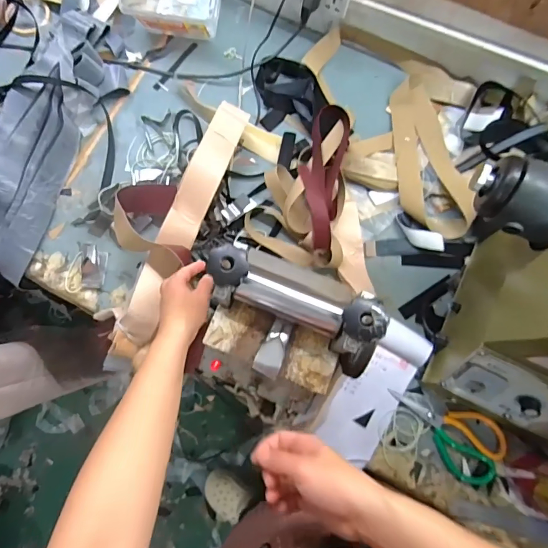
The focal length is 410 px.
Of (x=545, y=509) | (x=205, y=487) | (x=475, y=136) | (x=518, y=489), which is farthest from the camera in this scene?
(x=205, y=487)

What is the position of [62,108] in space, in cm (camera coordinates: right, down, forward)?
(-38.1, -29.9, 70.8)

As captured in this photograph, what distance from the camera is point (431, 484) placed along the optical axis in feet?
2.156

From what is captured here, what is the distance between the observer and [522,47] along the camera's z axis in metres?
0.650

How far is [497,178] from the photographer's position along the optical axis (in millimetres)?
495

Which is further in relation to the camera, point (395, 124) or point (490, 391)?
point (395, 124)

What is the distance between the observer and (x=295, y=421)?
2.221 ft

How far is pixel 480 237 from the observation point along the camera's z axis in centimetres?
71.4

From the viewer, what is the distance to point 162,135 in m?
0.745

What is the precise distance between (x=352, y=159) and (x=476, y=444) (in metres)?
0.491

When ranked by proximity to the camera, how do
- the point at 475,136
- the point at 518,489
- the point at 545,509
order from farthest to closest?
the point at 475,136, the point at 518,489, the point at 545,509

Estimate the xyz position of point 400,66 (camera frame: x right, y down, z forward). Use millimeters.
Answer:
(235, -389, 760)

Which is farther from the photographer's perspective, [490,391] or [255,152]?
[255,152]

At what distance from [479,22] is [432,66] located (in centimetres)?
12.0

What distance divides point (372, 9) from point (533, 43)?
0.259 m

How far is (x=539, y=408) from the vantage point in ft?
1.900

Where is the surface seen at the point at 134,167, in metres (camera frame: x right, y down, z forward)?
(-0.261, -0.200, 0.744)

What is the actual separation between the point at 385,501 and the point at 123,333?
0.449 m

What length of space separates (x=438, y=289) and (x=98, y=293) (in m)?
0.585

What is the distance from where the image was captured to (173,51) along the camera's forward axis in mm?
778

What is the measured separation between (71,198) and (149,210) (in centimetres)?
14.6

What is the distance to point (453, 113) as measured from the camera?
0.744m

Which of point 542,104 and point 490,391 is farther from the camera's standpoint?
point 542,104
